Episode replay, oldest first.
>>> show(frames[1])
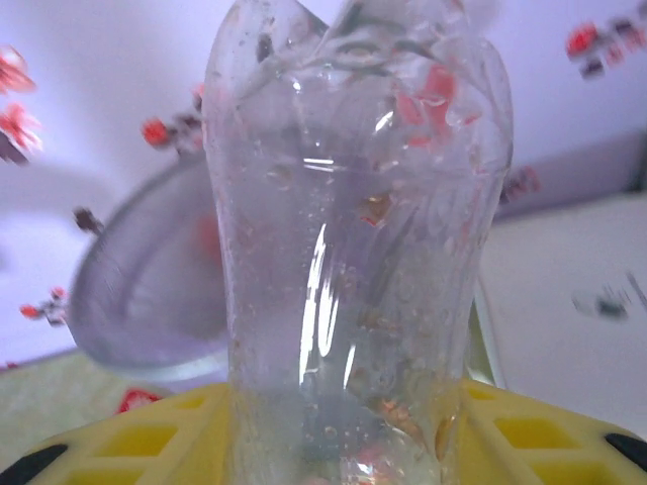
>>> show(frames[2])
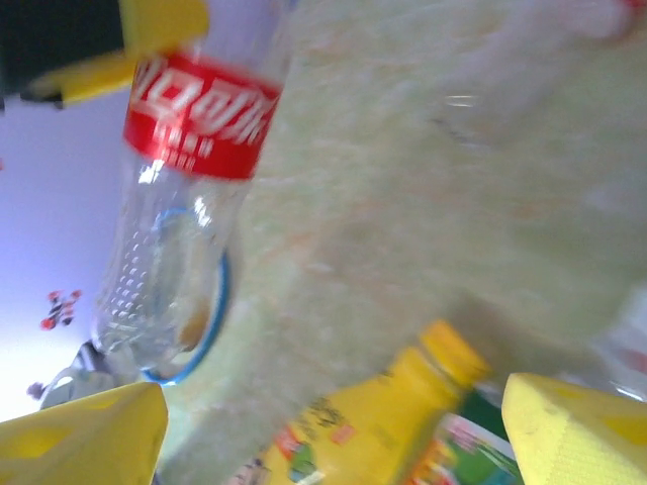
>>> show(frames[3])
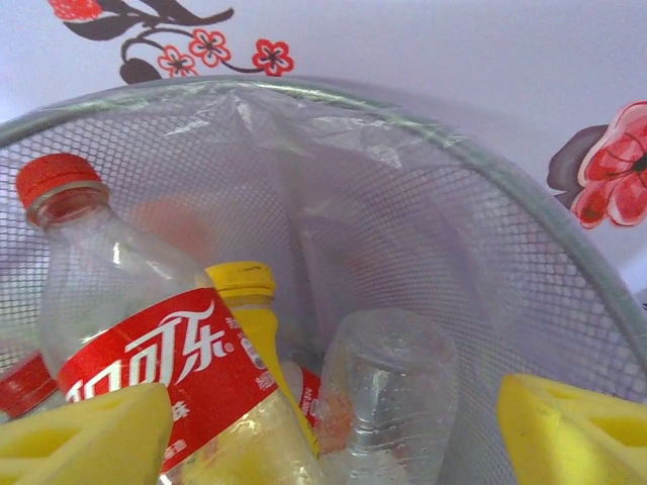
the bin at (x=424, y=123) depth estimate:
15 cm
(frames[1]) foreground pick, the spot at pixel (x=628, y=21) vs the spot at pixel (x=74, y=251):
the spot at pixel (x=628, y=21)
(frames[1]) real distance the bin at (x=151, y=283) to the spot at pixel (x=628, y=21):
56 cm
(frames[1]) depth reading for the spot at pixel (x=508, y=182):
54 cm
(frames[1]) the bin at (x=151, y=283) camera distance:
39 cm
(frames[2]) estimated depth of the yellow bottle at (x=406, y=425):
22 cm
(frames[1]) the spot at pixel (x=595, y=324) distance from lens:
35 cm
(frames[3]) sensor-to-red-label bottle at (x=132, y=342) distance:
12 cm
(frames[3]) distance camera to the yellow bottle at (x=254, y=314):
20 cm
